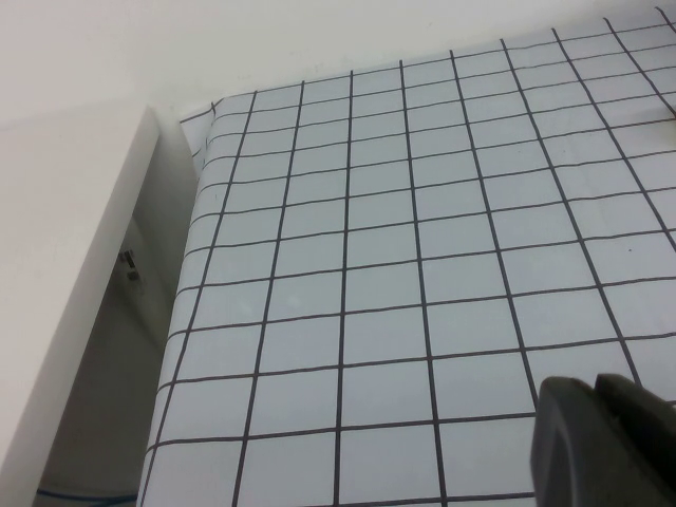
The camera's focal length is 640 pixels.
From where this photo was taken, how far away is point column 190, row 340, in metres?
0.378 metres
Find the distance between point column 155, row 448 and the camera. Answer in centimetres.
32.5 centimetres
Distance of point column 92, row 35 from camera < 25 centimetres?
no
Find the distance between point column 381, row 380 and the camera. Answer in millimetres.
331 millimetres
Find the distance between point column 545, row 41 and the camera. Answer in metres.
0.593 metres
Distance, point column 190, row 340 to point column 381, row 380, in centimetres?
12.0 centimetres
